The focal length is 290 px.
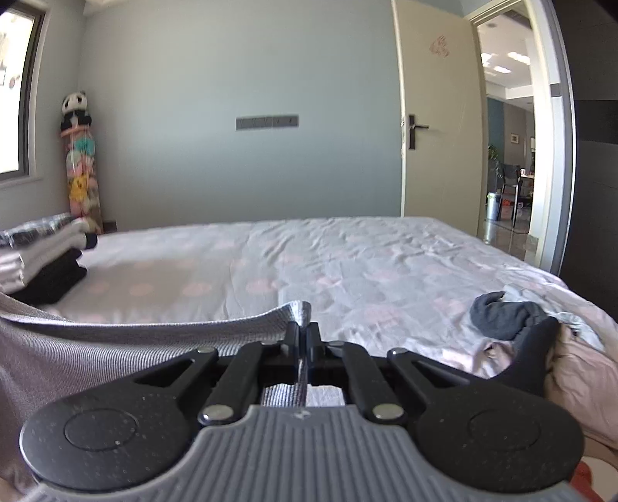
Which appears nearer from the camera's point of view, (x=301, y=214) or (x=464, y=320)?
(x=464, y=320)

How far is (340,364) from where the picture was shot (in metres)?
0.088

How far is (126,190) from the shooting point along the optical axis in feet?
6.167

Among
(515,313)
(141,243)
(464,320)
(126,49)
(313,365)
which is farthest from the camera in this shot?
(126,49)

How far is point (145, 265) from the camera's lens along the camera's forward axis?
78.7 cm

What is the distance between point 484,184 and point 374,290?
2.056m

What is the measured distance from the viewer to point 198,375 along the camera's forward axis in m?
0.072

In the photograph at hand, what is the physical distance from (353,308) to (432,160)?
1.743 m

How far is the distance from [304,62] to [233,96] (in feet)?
1.827

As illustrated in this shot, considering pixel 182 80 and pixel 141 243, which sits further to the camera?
pixel 182 80

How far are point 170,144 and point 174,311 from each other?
68.16 inches

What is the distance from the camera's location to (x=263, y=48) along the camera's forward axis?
1.633 meters

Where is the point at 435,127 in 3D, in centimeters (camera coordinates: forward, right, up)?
(177.5, 94.1, 95.4)

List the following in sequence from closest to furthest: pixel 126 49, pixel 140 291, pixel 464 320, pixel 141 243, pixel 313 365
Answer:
1. pixel 313 365
2. pixel 464 320
3. pixel 140 291
4. pixel 141 243
5. pixel 126 49

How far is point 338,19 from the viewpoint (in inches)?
61.21

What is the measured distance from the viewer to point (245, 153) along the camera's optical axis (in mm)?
1887

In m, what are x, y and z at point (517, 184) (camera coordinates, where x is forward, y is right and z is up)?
(2.999, 2.849, 1.012)

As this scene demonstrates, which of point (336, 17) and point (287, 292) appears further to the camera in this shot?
point (336, 17)

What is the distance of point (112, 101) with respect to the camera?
5.324 ft

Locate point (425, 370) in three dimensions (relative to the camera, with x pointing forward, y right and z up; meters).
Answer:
(0.076, 0.036, -0.033)

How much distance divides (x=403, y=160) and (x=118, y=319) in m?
1.937

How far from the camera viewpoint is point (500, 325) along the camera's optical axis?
16.23 inches

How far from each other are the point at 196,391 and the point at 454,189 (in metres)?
2.286
